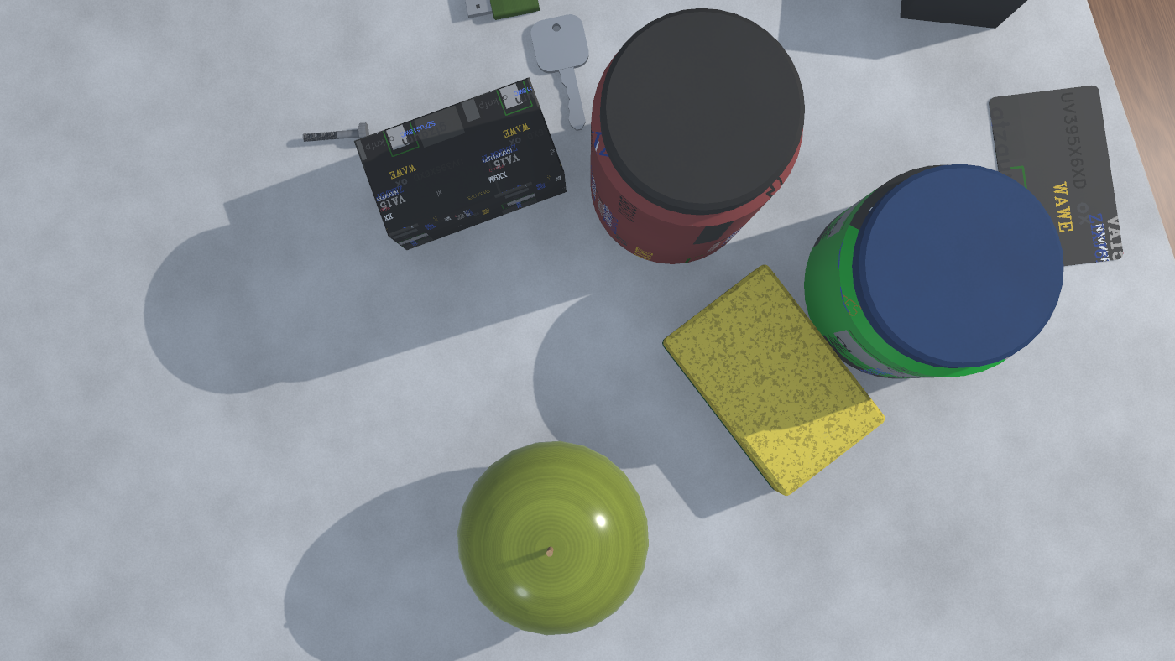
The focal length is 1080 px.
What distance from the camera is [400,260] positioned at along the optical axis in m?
0.522

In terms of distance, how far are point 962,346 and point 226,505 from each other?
0.342 m

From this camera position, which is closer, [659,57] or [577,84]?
[659,57]

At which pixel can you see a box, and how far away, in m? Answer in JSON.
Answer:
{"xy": [462, 165], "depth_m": 0.474}

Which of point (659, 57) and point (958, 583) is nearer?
point (659, 57)

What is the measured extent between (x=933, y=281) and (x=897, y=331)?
0.96 inches

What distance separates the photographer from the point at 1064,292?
521 mm

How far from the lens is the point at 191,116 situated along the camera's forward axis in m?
0.526

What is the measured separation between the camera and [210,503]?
1.692ft

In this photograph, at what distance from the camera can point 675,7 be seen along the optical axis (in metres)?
0.529

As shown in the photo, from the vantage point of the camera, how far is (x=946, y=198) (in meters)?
0.424

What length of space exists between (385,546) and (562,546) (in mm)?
116

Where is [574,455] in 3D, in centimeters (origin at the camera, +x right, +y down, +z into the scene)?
(-0.6, 5.3, 46.1)

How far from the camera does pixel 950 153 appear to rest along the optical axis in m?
0.525

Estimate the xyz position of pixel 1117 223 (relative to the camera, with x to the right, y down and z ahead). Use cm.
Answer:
(25.6, -5.2, 52.2)

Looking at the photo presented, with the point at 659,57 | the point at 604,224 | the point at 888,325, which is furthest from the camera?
the point at 604,224

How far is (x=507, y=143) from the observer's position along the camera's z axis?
474 mm

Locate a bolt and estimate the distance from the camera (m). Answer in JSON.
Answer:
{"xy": [338, 134], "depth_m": 0.518}

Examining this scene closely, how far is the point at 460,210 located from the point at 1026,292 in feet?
0.777
